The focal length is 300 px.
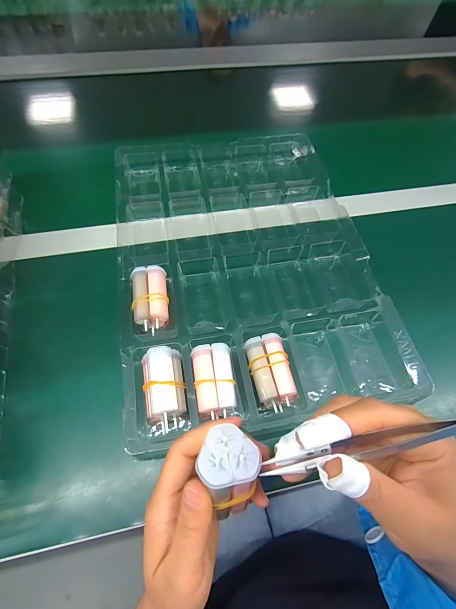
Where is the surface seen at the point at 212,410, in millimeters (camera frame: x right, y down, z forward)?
(-13, 91, 258)

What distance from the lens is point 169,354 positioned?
28.3cm

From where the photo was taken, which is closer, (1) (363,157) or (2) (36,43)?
(2) (36,43)

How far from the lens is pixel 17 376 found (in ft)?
0.975

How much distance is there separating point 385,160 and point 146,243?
64.95 inches

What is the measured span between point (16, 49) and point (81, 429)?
1.139m

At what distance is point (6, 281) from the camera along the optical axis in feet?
1.117

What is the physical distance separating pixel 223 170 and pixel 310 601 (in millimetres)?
496

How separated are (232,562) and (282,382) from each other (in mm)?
230

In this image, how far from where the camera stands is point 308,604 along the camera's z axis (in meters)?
0.220

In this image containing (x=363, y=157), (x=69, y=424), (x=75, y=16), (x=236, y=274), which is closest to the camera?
(x=69, y=424)

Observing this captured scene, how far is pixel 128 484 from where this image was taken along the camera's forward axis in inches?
9.84

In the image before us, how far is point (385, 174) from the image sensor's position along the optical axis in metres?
1.628

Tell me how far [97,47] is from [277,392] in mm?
1173

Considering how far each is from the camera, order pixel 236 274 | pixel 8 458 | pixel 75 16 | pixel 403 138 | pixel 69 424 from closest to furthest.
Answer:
pixel 8 458
pixel 69 424
pixel 236 274
pixel 75 16
pixel 403 138

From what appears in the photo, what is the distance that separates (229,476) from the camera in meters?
0.166

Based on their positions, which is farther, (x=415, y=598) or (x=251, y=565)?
(x=251, y=565)

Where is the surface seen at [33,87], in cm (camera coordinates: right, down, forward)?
(-84.0, -93.6, 136.0)

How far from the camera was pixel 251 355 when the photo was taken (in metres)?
0.287

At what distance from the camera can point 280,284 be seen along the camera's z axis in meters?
0.359

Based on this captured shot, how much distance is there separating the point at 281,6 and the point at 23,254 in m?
1.043

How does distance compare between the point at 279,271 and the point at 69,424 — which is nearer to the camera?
the point at 69,424

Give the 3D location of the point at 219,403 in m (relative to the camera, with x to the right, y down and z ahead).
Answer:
(-0.008, 0.086, 0.259)
